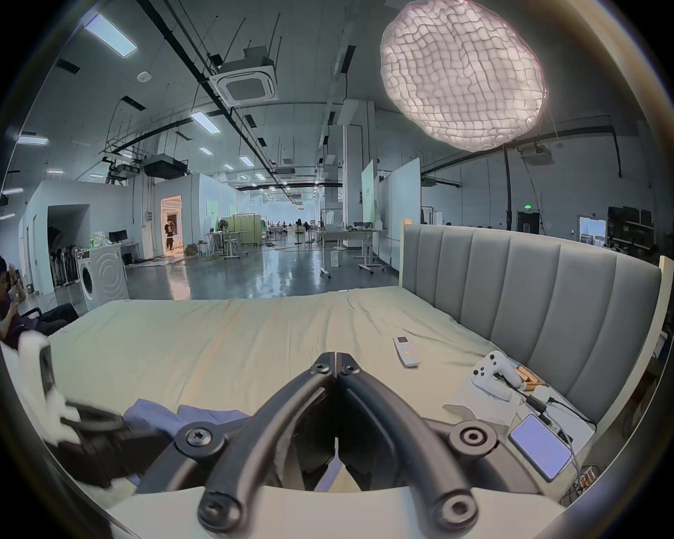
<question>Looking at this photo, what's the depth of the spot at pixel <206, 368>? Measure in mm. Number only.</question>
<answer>423</answer>
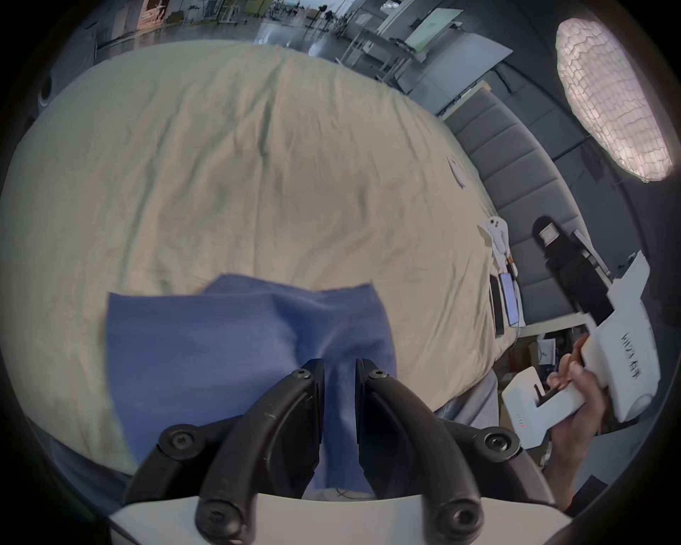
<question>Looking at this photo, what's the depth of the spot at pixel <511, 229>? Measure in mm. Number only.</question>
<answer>602</answer>
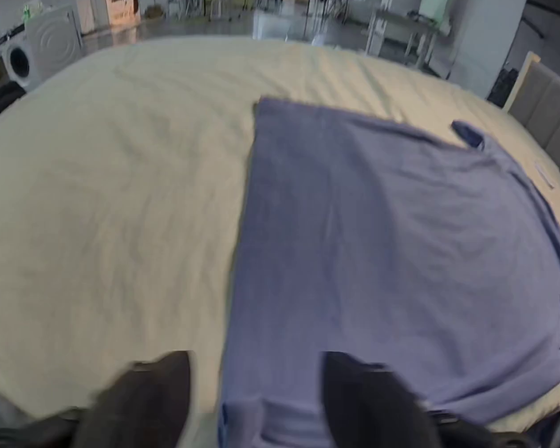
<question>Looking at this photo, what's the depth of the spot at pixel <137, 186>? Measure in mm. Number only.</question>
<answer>254</answer>
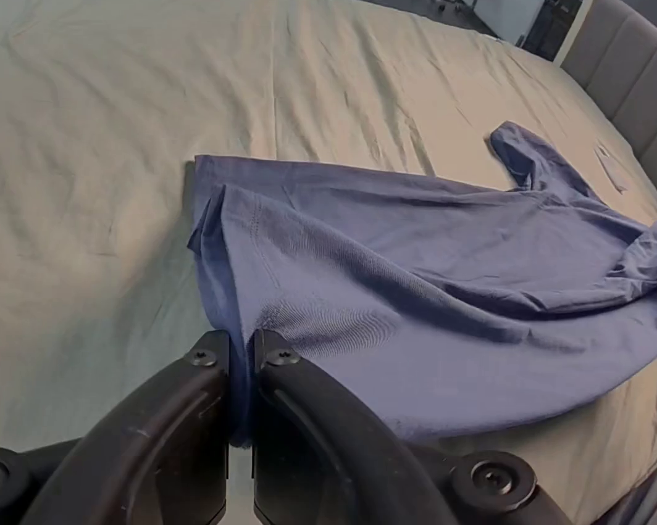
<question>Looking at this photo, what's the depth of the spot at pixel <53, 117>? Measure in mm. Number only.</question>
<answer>302</answer>
